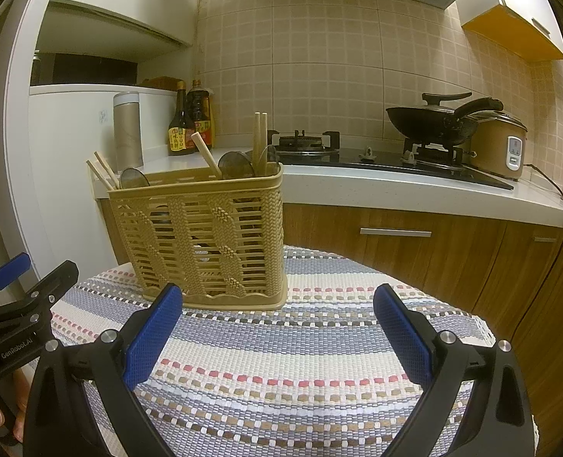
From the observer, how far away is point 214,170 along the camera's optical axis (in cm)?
19.6

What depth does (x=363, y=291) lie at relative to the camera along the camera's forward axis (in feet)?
0.876

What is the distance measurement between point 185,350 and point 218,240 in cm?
11.7

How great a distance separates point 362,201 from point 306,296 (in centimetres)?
19.5

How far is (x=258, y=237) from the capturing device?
0.702 ft

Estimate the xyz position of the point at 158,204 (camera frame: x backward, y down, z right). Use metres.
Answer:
(-0.198, -0.022, -0.114)

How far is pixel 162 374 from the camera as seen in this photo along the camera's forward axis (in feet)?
0.548

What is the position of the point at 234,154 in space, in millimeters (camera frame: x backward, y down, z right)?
(-191, -62, -40)

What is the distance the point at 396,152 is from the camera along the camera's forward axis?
0.839 metres

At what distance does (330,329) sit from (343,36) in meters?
1.014

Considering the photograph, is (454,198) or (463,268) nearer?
(454,198)

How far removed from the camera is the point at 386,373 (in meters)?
0.165

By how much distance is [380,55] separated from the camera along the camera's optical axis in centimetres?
70.6

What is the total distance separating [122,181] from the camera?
0.202 m

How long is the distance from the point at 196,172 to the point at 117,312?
205 mm

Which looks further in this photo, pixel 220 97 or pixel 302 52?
pixel 220 97

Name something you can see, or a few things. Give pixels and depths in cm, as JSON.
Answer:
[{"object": "white counter", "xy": [357, 180], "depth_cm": 36.3}]
